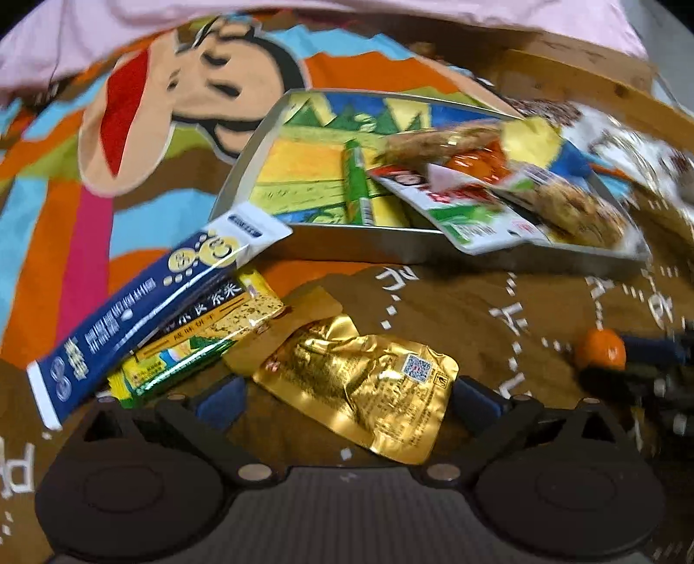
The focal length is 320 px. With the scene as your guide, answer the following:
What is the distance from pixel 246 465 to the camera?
0.194 feet

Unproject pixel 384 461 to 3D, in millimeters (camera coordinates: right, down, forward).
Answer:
(14, 65, 118)

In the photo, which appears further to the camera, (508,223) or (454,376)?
(508,223)

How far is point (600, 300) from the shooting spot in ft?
0.59

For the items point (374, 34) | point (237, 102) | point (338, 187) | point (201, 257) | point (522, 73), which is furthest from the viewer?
point (522, 73)

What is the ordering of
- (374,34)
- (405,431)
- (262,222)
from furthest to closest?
(374,34)
(262,222)
(405,431)

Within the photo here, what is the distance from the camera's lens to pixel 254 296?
0.546ft

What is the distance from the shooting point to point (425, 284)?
188 millimetres

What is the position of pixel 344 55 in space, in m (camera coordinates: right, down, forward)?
(-0.008, -0.343, 0.352)

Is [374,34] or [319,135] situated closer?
[319,135]

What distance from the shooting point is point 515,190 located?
7.36 inches

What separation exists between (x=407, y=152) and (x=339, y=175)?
0.205ft

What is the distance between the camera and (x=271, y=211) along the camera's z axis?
0.23 m

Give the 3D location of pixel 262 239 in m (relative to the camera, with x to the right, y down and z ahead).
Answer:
(-0.047, -0.033, 0.165)

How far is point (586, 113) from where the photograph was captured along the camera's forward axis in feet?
1.04

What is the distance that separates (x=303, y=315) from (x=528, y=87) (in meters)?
0.67

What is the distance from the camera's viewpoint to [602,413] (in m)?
0.07

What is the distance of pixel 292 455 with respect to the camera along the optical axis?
11.6 centimetres

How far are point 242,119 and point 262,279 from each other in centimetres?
22.9

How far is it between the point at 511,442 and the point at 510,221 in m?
0.17

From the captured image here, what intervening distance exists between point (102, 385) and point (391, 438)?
139 mm

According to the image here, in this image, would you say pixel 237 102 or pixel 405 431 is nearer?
pixel 405 431

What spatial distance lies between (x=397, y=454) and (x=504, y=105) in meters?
0.46
